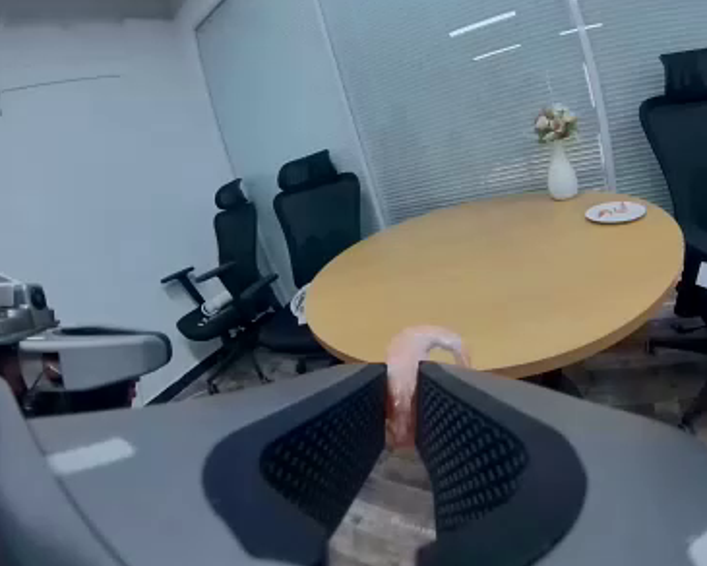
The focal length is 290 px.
the plate at pixel 616,210 observed depth: 54 centimetres
the point at 446,190 observed depth: 123 centimetres
the point at 297,16 observed depth: 116 centimetres
the point at 307,216 observed depth: 153 centimetres
the point at 469,293 observed depth: 52 centimetres
the point at 159,146 observed depth: 171 centimetres
